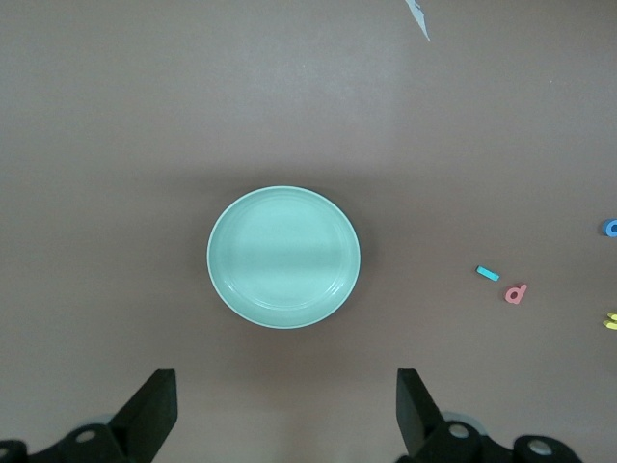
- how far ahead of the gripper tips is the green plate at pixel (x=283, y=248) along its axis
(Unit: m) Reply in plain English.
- The approach depth from the fingertips to the green plate at pixel (x=283, y=248) is about 0.345 meters.
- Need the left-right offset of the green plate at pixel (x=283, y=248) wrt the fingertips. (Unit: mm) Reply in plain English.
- The arm's lateral step to align the jaws with the green plate at pixel (x=283, y=248) is 28 millimeters to the left.
